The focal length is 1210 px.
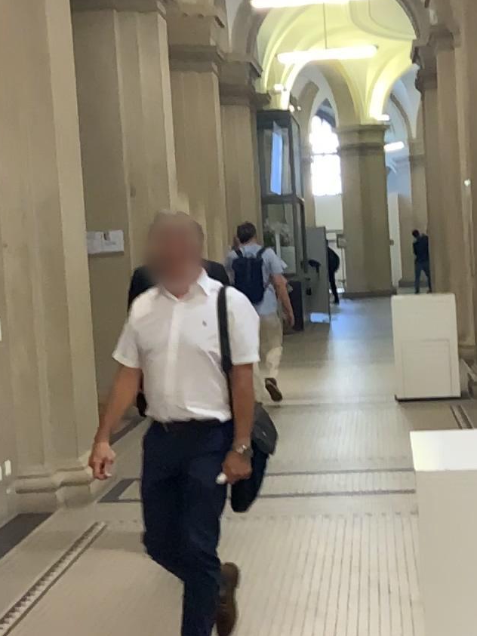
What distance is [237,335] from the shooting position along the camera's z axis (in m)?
4.33

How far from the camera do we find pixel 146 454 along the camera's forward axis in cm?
444

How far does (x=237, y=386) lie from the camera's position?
4.34 m

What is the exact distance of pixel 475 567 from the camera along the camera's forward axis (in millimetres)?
2926

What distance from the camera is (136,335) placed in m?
4.42
